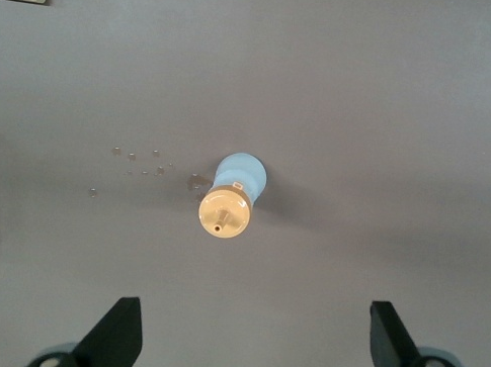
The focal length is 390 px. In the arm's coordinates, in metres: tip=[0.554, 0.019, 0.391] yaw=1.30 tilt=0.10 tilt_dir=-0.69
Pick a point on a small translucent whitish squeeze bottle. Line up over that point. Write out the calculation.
Small translucent whitish squeeze bottle: pixel (240, 177)
Where the gripper would land: (285, 152)
Gap right in the image ≈ -0.050 m
Gap up in the image ≈ -0.013 m
Image right, in the arm's axes = (cos(yaw), sin(yaw)) = (cos(1.30), sin(1.30)) = (0.267, 0.964)
Image up, in the arm's axes = (-sin(yaw), cos(yaw)) = (-0.964, 0.267)
Move = gap right × image right + gap up × image up = -0.050 × (0.267, 0.964) + (-0.013) × (-0.964, 0.267) = (-0.001, -0.052) m
New position = tip + move = (0.554, 0.019) + (-0.001, -0.052) = (0.553, -0.033) m
Distance to move = √((-0.001)² + (-0.052)²) = 0.052 m
Already lined up (within 0.02 m)? 0.052 ≥ 0.02, so no
